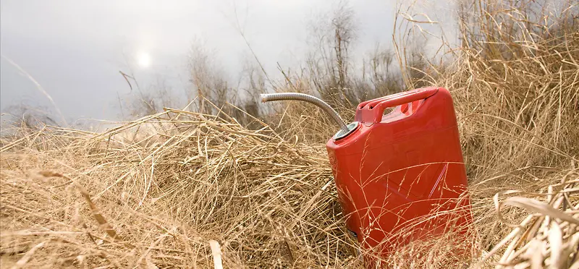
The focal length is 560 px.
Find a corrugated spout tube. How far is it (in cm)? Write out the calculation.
Position in the image: (309, 100)
Opposite edges: (262, 94), (347, 127)
Apparent span = sqrt((347 - 262)^2 + (127 - 94)^2) = 91 px
Physical span: about 24.3 cm
Distance = focal length * physical span / apparent span = 560 * 24.3 / 91 = 149.5 cm
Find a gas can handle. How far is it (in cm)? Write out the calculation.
Position in the image: (402, 101)
Opposite edges: (375, 112), (437, 87)
Apparent span = sqrt((437 - 375)^2 + (112 - 87)^2) = 67 px
Physical span: about 17.3 cm
Distance = focal length * physical span / apparent span = 560 * 17.3 / 67 = 144.6 cm
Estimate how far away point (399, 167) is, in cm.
145.7
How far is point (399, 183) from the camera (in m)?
1.47
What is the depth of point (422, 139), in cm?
145.2
